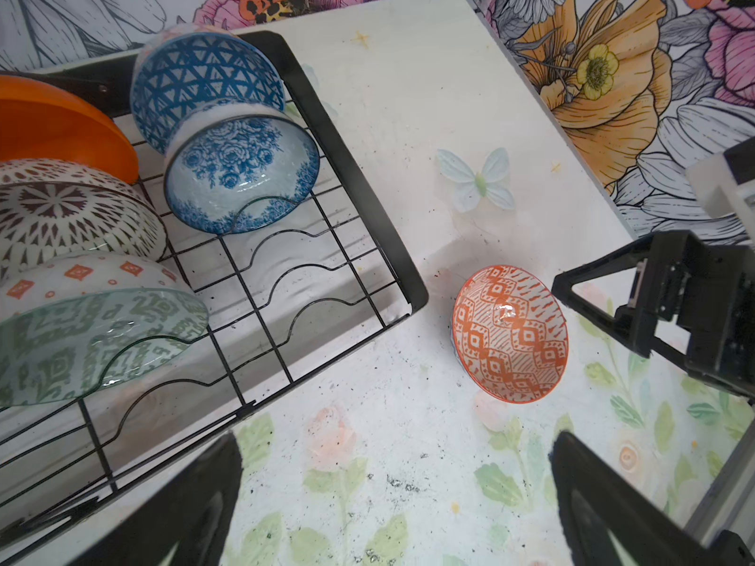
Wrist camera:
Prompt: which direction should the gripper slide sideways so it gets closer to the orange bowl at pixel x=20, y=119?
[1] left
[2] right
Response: 1

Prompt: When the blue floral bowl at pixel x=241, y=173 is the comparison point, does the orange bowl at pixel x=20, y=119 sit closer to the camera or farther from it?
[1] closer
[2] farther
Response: 1

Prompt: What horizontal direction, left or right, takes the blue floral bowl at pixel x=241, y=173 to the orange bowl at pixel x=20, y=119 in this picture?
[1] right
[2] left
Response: 2

